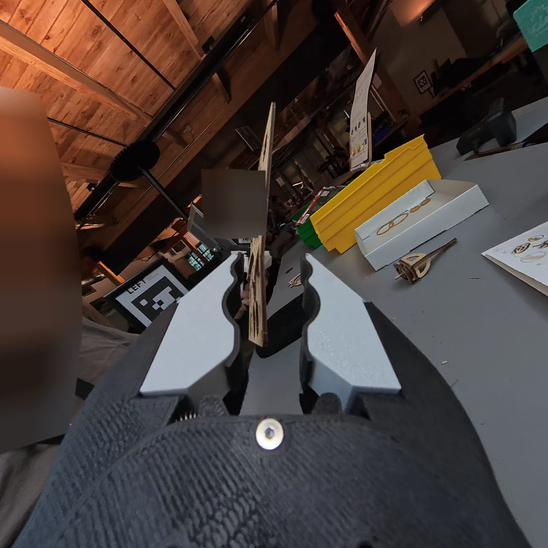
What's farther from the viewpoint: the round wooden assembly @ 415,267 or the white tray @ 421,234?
It would be the white tray.
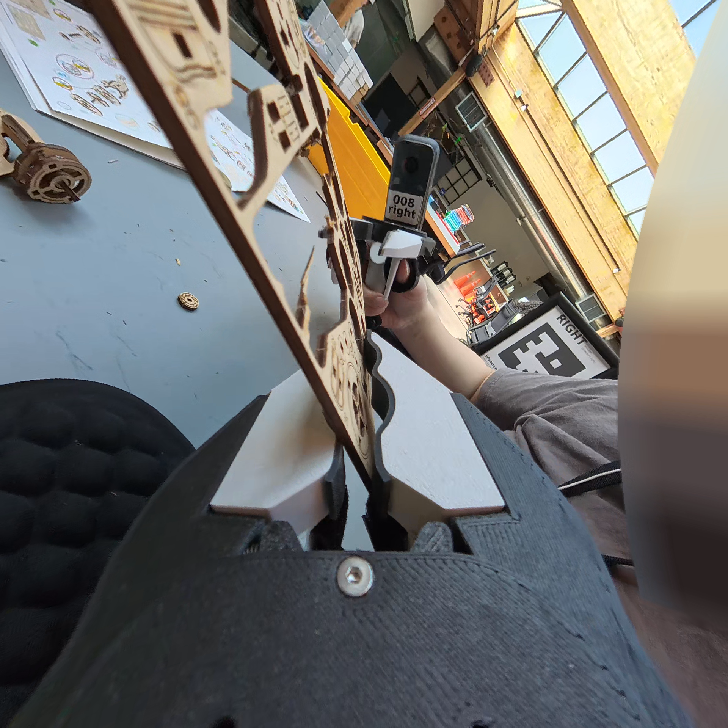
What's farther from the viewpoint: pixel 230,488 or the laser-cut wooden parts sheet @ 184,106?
It would be pixel 230,488.
